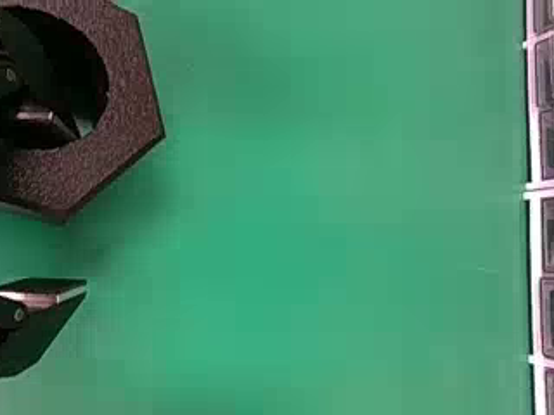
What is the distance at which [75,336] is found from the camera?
0.766ft

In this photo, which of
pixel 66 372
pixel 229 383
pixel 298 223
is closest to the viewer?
pixel 66 372

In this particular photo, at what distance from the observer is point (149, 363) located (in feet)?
0.81

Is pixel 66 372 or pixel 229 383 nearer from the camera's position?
pixel 66 372

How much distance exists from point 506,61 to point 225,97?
32.0cm

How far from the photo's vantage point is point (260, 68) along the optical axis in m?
0.30

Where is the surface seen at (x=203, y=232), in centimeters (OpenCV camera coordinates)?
(-5.5, 1.9, 27.2)

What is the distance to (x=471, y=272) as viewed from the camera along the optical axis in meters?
0.36

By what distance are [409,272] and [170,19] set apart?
287mm

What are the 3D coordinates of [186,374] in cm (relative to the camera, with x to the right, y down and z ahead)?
(-6.4, 11.7, 25.6)

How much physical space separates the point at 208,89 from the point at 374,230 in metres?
0.18

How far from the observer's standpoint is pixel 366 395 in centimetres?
30.6

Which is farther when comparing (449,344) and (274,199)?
(449,344)

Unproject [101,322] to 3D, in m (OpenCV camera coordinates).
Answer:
(-0.118, 0.077, 0.240)

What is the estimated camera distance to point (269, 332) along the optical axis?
282 millimetres

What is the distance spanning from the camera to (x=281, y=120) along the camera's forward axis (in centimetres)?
30.6

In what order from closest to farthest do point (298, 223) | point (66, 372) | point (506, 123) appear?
point (66, 372) → point (298, 223) → point (506, 123)

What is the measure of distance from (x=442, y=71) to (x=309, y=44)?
14.6cm

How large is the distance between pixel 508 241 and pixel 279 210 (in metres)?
0.25

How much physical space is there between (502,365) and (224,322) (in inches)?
10.87

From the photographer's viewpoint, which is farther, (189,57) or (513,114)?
(513,114)

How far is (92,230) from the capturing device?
0.24m

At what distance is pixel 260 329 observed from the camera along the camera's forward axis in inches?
11.01
